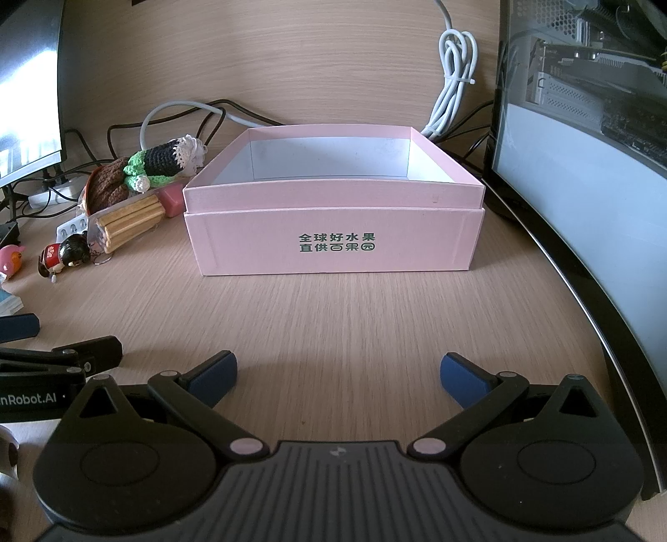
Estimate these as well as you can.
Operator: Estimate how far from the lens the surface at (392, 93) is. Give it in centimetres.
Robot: 33.4 centimetres.
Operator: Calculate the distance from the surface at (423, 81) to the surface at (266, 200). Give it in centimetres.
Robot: 29.1 centimetres.
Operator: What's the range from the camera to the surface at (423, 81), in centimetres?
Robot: 31.8 centimetres.
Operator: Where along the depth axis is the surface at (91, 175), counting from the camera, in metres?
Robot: 0.220 metres.
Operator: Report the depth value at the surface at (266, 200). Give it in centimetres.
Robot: 17.6 centimetres.
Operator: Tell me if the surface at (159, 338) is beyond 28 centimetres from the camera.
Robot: Nope.
